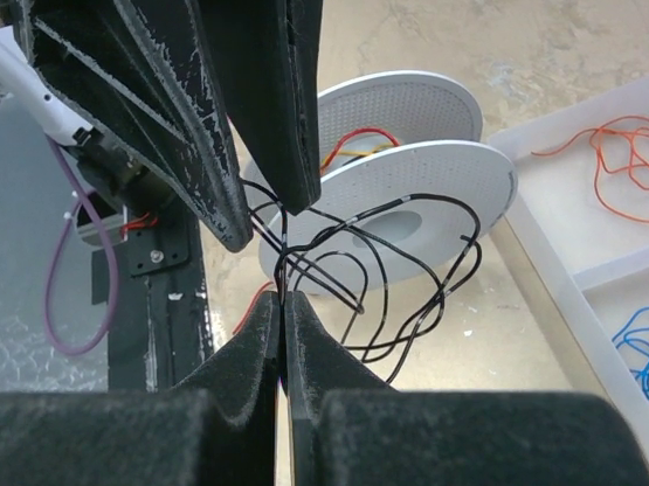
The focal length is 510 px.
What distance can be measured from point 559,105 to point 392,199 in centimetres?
28.9

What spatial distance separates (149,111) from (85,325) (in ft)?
1.48

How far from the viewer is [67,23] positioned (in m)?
0.12

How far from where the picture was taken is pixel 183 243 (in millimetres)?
532

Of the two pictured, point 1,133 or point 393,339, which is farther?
point 1,133

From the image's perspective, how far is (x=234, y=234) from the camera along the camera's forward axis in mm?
143

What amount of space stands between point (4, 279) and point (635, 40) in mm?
741

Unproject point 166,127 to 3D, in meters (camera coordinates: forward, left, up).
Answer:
(0.134, 0.043, 0.031)

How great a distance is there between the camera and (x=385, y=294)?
18.62 inches

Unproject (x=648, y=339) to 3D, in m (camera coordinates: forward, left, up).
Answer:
(0.415, -0.254, -0.076)

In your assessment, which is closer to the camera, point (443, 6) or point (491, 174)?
point (491, 174)

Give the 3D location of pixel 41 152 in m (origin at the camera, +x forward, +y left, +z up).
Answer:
(0.644, 0.375, 0.120)

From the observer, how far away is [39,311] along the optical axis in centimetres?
53.5

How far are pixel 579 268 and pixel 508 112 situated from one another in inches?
7.16

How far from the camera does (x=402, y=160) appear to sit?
313 mm

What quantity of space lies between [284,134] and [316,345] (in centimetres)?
6.8

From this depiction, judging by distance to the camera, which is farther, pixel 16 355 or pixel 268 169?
pixel 16 355

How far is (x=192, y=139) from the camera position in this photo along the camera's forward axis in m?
0.13

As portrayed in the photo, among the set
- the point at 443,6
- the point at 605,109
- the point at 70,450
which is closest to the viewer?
the point at 70,450

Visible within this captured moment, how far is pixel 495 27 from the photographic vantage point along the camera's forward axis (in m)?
0.59

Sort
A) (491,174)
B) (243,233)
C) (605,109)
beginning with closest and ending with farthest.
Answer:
(243,233)
(491,174)
(605,109)

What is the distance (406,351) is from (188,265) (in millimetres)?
238

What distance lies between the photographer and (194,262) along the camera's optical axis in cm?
52.7
